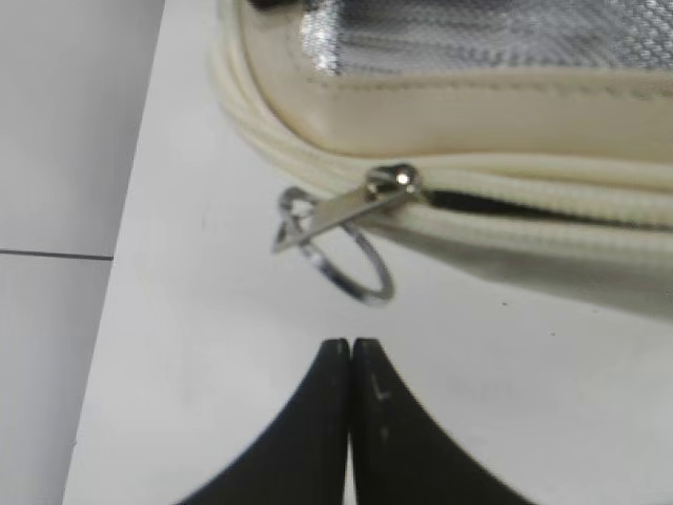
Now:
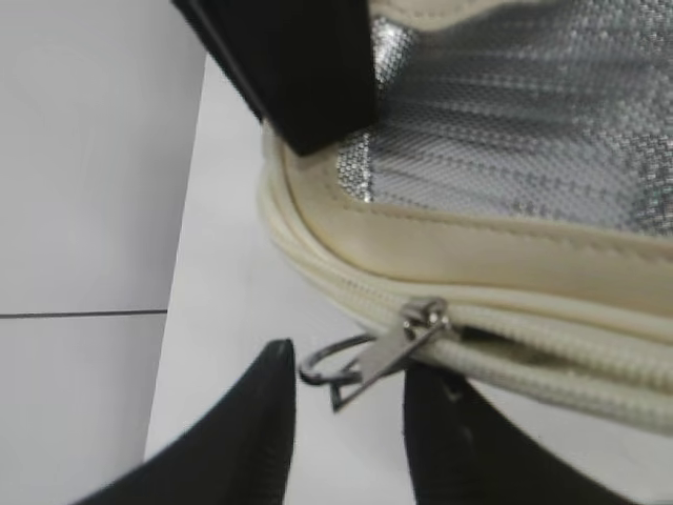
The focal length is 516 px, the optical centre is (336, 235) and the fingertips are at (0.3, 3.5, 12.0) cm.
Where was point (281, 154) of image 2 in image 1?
[237, 11]
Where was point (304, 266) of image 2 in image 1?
[260, 138]
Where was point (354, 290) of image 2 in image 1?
[316, 163]
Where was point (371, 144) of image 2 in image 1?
[339, 10]
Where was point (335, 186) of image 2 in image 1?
[299, 55]
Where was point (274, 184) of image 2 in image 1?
[229, 47]
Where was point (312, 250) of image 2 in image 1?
[270, 123]
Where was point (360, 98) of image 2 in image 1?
out of view
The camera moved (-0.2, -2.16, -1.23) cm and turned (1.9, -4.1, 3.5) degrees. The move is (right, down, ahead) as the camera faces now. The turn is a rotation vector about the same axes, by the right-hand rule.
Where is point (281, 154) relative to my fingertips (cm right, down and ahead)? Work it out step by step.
In image 1: (237, 11)
Lens distortion: small
Without the rotation = (237, 11) rotated by (-1.9, 4.1, -3.5) degrees = (263, 39)
Disparity in y = 39 − 154 = -115 px
Pixels from centre = 39 − 235 = -196 px
Depth = (focal length × move down − pixels from centre × move ahead) ÷ disparity = (516 × (-2.16) − (-196) × (-1.23)) ÷ (-115) = (-1114.56 − 241.08) ÷ (-115) = -1355.64 ÷ (-115) = 11.8 cm
Right of the camera = (x − centre x) × depth ÷ focal length = (281 − 336) × 11.8 ÷ 516 = -1.3 cm
Down from the camera = (y − centre y) × depth ÷ focal length = (154 − 235) × 11.8 ÷ 516 = -1.9 cm
From the fingertips = (right, down, depth) − fingertips = (-1.3, -1.9, 11.8) − (0.3, 3.5, 12.0) = (-1.6, -5.4, -0.2) cm
Between the fingers? no
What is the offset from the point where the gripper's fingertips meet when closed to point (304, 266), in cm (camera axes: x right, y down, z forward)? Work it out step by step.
In image 1: (260, 138)
Lens distortion: small
Without the rotation = (260, 138) rotated by (-1.9, 4.1, -3.5) degrees = (293, 160)
Disparity in y = 160 − 266 = -106 px
Pixels from centre = 160 − 235 = -75 px
Depth = (focal length × move down − pixels from centre × move ahead) ÷ disparity = (516 × (-2.16) − (-75) × (-1.23)) ÷ (-106) = (-1114.56 − 92.25) ÷ (-106) = -1206.81 ÷ (-106) = 11.4 cm
Right of the camera = (x − centre x) × depth ÷ focal length = (304 − 336) × 11.4 ÷ 516 = -0.7 cm
Down from the camera = (y − centre y) × depth ÷ focal length = (266 − 235) × 11.4 ÷ 516 = 0.7 cm
From the fingertips = (right, down, depth) − fingertips = (-0.7, 0.7, 11.4) − (0.3, 3.5, 12.0) = (-1.0, -2.8, -0.6) cm
Between the fingers? no
